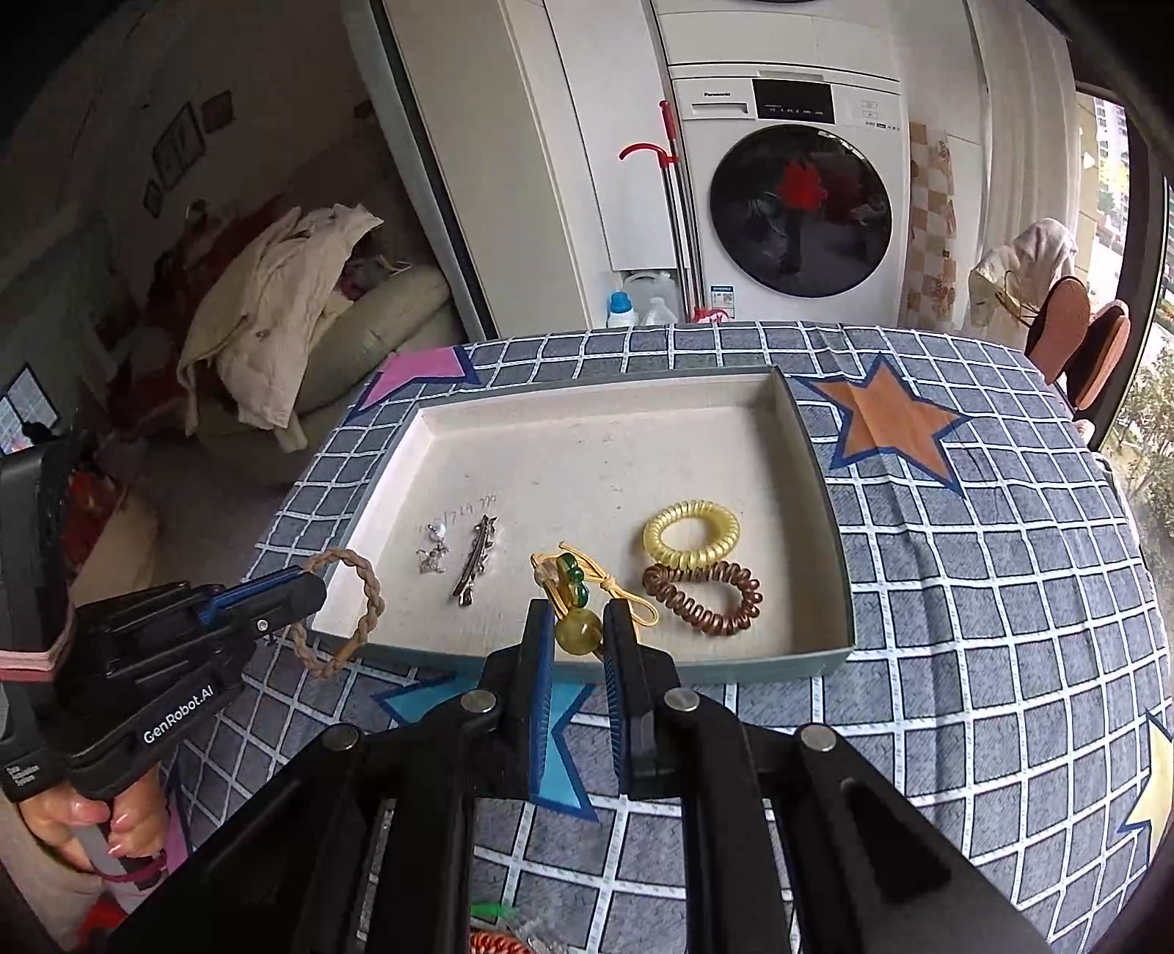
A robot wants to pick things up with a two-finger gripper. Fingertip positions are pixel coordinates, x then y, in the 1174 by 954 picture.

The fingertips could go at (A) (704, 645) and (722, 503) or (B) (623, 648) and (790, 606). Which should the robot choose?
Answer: A

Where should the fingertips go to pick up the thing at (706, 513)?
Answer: [[624, 582], [761, 553]]

